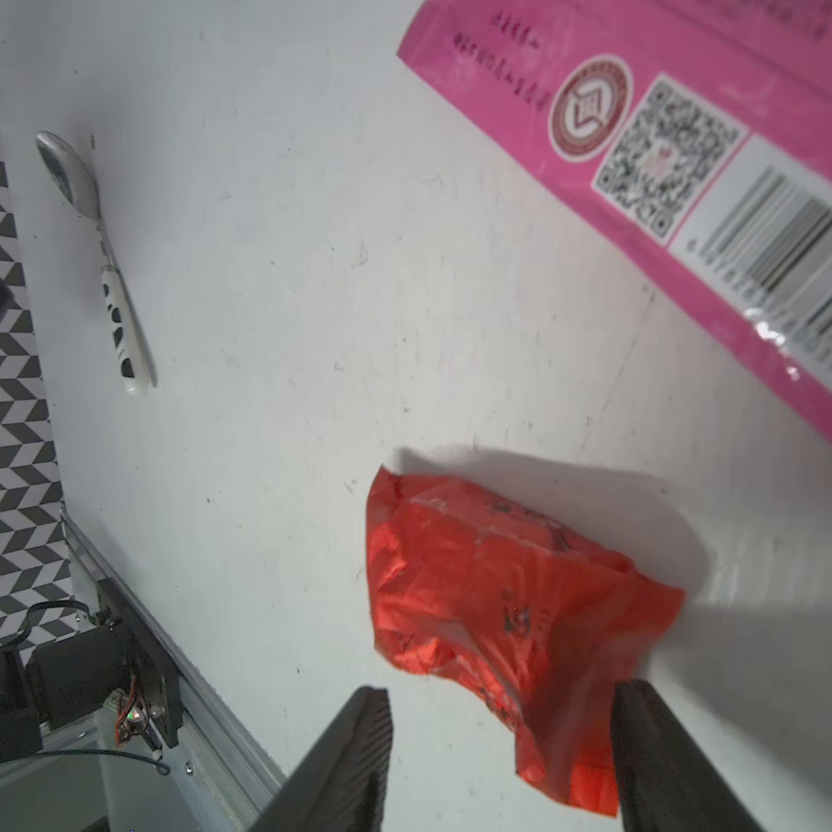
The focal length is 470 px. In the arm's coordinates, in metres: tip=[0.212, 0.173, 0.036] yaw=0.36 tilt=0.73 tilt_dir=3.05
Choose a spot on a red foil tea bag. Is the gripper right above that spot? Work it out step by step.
Red foil tea bag: pixel (492, 590)
Going straight down, the gripper lands at: (481, 687)
Gap right in the picture ≈ -0.002 m
Gap up in the picture ≈ 0.018 m
Picture right, in the arm's axes = (cos(yaw), sin(yaw)) = (cos(0.36), sin(0.36)) = (0.936, 0.352)
Picture up, in the arm's axes = (-sin(yaw), cos(yaw)) = (-0.352, 0.936)
Move = gap right * picture right + gap up * picture up = -0.002 * (0.936, 0.352) + 0.018 * (-0.352, 0.936) = (-0.008, 0.016) m
New position = tip + move = (0.212, 0.173) + (-0.008, 0.016) = (0.204, 0.189) m
Distance to move = sqrt((-0.008)^2 + 0.016^2) = 0.018 m
Lined up (within 0.02 m)? 0.018 < 0.02, so yes
